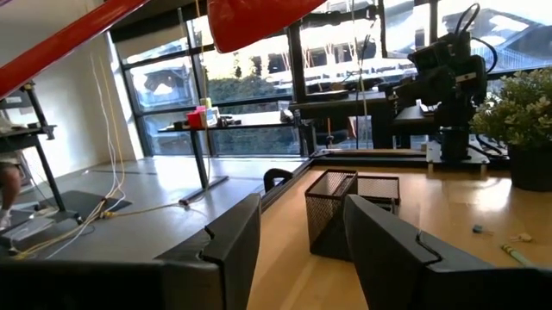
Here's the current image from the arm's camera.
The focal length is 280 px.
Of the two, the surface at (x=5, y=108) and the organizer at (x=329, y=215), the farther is the surface at (x=5, y=108).
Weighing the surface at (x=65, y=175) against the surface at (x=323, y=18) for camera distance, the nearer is the surface at (x=323, y=18).
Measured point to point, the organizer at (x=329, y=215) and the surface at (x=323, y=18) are 158 cm apart.
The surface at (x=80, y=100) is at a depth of 403 cm.
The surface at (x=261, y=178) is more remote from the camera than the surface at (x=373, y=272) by 319 cm.
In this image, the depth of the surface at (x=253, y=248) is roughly 8 cm.
